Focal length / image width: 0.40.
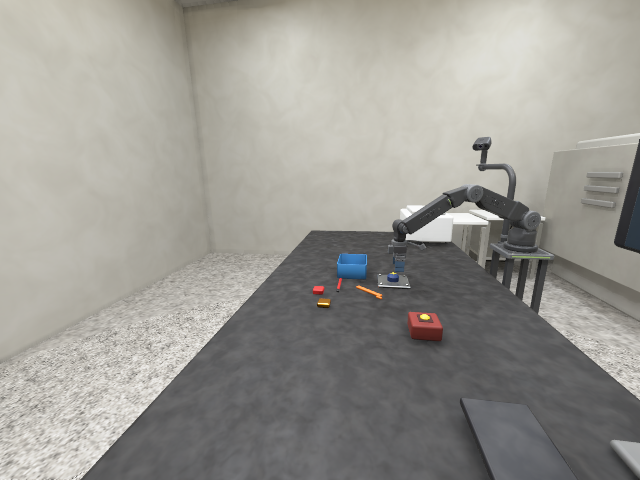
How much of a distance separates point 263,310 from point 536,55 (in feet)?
14.063

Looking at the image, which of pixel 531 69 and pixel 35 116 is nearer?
pixel 35 116

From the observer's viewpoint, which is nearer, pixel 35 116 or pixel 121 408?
pixel 121 408

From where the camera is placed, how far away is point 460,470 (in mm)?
470

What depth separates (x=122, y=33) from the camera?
9.321 ft

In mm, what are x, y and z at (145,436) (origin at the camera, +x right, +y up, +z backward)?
(-345, -388, -542)

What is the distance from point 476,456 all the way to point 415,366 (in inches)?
9.32

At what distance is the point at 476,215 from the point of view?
345.4cm

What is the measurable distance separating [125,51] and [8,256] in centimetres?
229.5

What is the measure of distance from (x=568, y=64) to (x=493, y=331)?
4049mm

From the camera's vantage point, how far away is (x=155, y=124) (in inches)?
130.29

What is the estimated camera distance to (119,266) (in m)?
2.868

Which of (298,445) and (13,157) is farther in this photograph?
(13,157)

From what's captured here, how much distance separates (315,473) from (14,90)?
120.44 inches

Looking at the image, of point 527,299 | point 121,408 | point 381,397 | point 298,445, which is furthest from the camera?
point 527,299

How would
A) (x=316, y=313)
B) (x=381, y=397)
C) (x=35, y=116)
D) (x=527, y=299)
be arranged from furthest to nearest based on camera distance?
(x=527, y=299) > (x=35, y=116) > (x=316, y=313) > (x=381, y=397)

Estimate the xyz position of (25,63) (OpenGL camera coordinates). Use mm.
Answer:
(-2197, 1317, -2046)

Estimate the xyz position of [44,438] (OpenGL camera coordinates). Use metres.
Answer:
(-1.390, -1.001, -1.384)

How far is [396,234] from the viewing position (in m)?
1.214

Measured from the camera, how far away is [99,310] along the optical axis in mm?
2662

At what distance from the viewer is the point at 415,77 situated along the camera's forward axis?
11.431 feet

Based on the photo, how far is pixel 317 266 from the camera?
1492mm

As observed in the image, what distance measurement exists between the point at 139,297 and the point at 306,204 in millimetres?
2390
